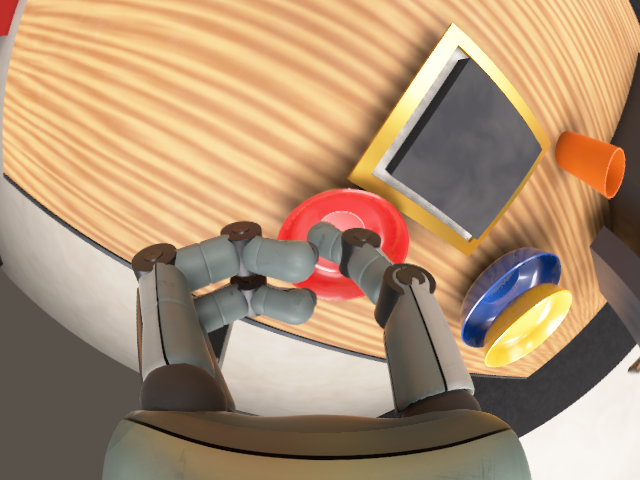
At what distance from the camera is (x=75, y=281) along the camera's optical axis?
1.465 m

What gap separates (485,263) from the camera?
12.10 inches

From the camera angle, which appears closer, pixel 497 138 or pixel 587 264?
pixel 497 138

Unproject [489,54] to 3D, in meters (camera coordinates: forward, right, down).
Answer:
(0.161, 0.178, -0.195)

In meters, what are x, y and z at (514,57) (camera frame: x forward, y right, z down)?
(0.157, 0.217, -0.204)

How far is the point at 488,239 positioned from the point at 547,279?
16.2cm

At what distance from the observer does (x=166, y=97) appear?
0.605 ft

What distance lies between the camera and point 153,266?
64 millimetres

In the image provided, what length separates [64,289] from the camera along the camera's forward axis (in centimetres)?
153.6

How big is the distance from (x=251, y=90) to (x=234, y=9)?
0.089m

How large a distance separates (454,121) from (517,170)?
96mm

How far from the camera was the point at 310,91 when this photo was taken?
194mm

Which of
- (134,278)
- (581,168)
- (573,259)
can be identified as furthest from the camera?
(134,278)

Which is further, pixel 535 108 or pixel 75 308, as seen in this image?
pixel 75 308

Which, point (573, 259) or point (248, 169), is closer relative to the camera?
point (248, 169)

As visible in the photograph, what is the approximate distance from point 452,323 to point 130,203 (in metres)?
0.533

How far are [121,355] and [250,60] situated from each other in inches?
137.77

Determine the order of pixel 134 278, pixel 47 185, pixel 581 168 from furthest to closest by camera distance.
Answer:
pixel 134 278 → pixel 47 185 → pixel 581 168

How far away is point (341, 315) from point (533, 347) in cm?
33.9

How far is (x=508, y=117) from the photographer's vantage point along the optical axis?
6.28 inches

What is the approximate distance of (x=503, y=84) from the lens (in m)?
0.155

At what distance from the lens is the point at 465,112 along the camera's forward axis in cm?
16.2

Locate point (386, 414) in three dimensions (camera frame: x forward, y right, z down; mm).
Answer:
(2880, 975, 2559)
